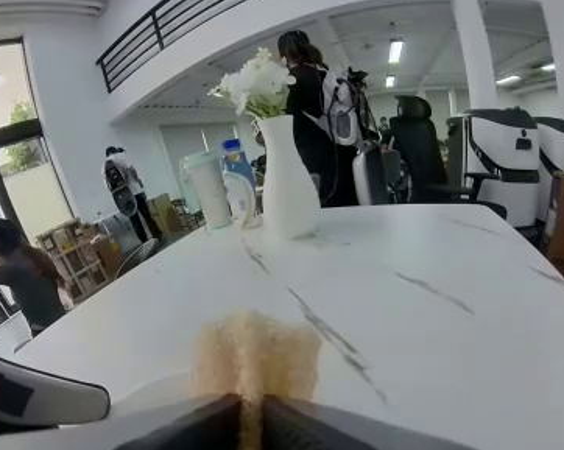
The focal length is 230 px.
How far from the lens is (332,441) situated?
5.6 centimetres

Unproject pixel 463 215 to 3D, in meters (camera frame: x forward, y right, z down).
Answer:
(0.416, 0.354, -0.033)

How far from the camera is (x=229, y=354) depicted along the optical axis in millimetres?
104

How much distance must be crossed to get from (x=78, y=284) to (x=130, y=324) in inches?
119.17

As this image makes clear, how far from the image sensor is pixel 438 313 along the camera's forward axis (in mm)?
188

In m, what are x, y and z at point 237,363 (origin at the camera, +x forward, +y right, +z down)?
(0.100, -0.021, 0.067)

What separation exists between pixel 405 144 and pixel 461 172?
71.8 cm

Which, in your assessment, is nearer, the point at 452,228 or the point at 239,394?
the point at 239,394

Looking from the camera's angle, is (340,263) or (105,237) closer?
(340,263)

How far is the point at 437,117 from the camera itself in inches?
219.24

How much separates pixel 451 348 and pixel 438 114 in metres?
7.277

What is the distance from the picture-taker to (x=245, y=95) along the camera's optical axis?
323 millimetres

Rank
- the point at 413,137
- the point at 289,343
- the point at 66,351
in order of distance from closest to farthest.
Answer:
1. the point at 289,343
2. the point at 66,351
3. the point at 413,137

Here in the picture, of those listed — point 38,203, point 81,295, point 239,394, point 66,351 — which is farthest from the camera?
point 38,203

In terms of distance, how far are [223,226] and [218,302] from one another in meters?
0.363

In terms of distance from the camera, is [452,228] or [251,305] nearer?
[251,305]

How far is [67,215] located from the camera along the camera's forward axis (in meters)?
3.243

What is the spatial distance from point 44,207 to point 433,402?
4.946 m

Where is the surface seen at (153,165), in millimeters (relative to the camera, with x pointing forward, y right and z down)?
(4675, -2703, -1374)

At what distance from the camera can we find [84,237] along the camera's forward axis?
7.767 feet

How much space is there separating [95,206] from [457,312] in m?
4.807

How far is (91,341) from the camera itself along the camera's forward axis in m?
0.214

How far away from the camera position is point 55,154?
2.904 metres
